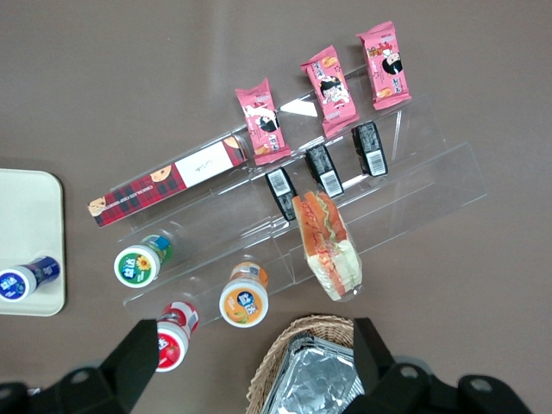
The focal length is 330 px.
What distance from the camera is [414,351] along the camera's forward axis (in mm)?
630

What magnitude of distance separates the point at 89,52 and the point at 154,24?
0.120 metres

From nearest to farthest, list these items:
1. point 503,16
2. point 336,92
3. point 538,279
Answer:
1. point 336,92
2. point 503,16
3. point 538,279

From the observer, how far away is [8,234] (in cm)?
59.1

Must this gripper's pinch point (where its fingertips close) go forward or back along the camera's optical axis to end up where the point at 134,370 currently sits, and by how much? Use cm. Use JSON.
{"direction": "back", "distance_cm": 3.8}

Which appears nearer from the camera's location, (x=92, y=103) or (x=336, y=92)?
(x=336, y=92)

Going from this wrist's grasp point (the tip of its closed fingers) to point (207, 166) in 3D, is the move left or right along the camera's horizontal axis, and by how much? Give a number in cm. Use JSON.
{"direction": "left", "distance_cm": 9.3}

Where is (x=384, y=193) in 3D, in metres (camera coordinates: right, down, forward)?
(0.185, -0.025, 0.590)

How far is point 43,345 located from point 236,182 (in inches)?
19.01

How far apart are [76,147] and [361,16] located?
1.758ft

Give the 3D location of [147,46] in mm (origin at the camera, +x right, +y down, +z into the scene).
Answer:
(-222, -270, 552)

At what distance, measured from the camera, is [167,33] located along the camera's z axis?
550mm

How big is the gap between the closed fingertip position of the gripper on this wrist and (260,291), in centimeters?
22.1

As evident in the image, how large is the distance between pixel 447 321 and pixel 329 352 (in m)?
0.241

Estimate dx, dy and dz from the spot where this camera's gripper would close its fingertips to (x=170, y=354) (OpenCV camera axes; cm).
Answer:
(-11.7, 11.7, 22.8)

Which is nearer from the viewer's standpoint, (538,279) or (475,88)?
(475,88)

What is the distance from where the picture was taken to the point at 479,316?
62.2cm

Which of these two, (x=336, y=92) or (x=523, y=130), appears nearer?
(x=336, y=92)

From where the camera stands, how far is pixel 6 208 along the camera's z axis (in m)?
0.583

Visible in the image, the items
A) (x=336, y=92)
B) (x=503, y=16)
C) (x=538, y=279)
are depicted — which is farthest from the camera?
(x=538, y=279)

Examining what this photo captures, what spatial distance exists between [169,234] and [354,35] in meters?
0.467

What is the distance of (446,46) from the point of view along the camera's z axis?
1.825ft

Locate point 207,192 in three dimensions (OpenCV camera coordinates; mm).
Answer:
(-127, -26, 584)

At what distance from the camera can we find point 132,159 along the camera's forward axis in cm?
57.7

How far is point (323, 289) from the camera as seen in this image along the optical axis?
612 mm

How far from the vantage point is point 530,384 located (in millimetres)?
641

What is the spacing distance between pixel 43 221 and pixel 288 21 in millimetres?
550
